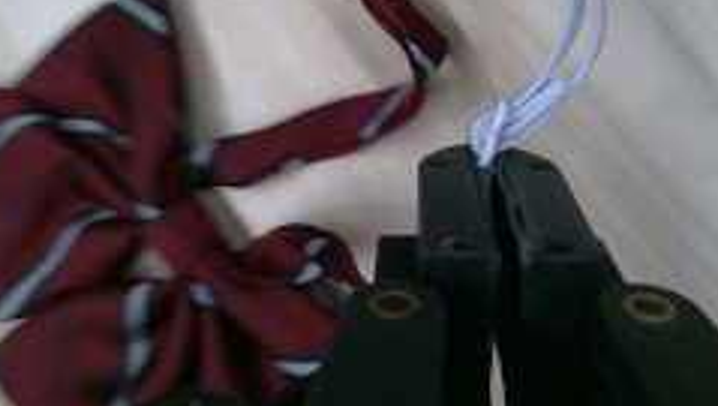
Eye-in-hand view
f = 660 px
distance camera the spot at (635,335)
65mm.
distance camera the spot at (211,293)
165mm.
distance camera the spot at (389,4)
164mm.
